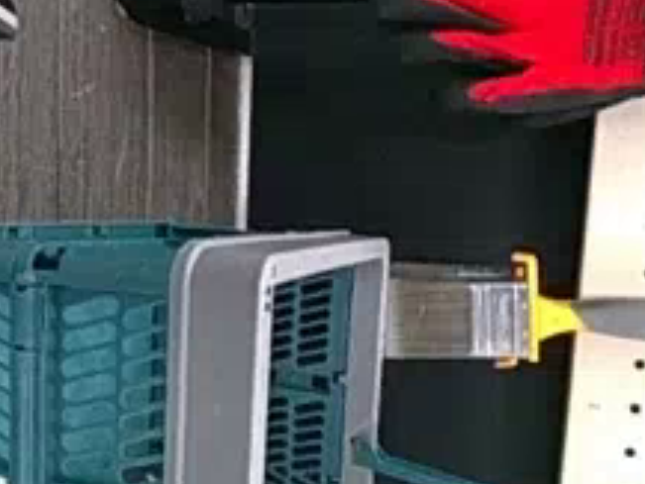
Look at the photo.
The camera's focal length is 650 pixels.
From the viewpoint of this photo, the brush at (465, 319) is 40 cm away.
In this image, the table at (60, 90) is behind the basket at (212, 402) by roughly 14 cm.
The actual distance between the basket at (212, 402) and the spot at pixel (471, 120) is close to 35 cm.
The offset in depth of the spot at pixel (271, 149) relative to the spot at pixel (185, 455) is 34 cm.
Looking through the camera, the spot at pixel (72, 443) is about 22 cm away.
Ranking the spot at pixel (471, 120) and the spot at pixel (90, 325) by depth, the farther comes out as the spot at pixel (471, 120).
The image puts the spot at pixel (102, 360) at a depth of 22 cm.
The image puts the spot at pixel (153, 10) at a depth of 40 cm.
